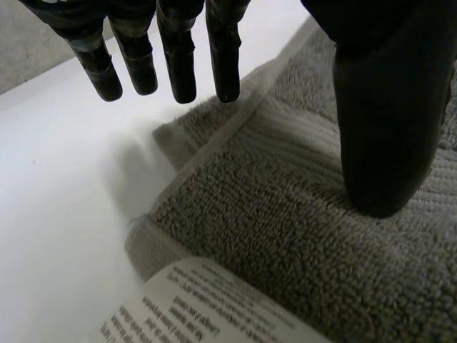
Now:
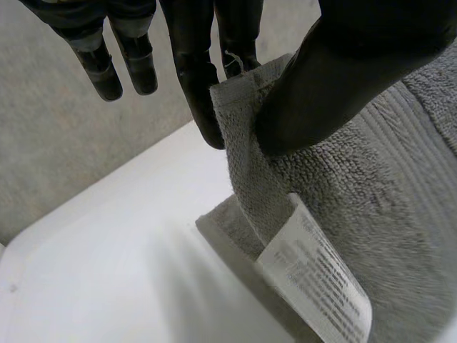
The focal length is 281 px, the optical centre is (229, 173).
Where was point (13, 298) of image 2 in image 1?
out of view
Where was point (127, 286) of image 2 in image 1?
out of view
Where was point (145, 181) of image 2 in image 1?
[16, 108]
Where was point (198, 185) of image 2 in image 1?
[76, 109]
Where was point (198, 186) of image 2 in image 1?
[76, 110]
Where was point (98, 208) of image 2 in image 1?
out of view
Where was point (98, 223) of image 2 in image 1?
out of view
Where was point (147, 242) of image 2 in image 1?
out of view
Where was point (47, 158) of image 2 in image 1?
out of view
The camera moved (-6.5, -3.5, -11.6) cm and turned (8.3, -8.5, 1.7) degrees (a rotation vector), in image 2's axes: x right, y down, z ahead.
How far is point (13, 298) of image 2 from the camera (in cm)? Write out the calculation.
Match in image 1: out of view, so can't triangulate
Estimated depth ≈ 39.1 cm
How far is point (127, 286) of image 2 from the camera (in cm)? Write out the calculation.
Match in image 1: out of view, so can't triangulate
Estimated depth ≈ 30.6 cm
